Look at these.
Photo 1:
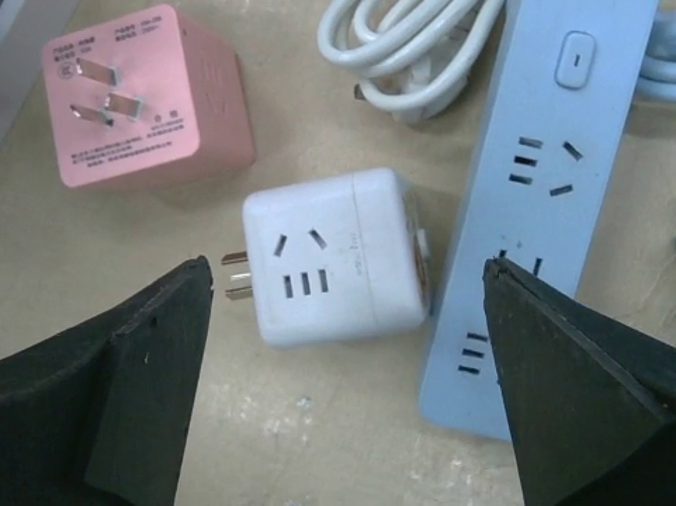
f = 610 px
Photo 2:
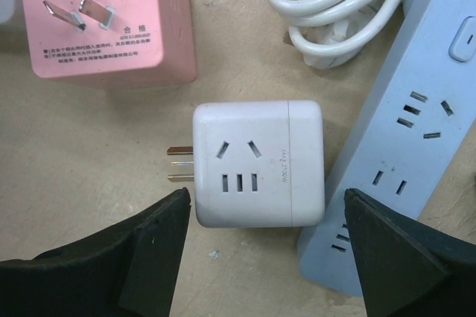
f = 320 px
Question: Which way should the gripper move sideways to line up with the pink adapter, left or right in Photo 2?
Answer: Left.

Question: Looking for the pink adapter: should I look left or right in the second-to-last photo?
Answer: Left.

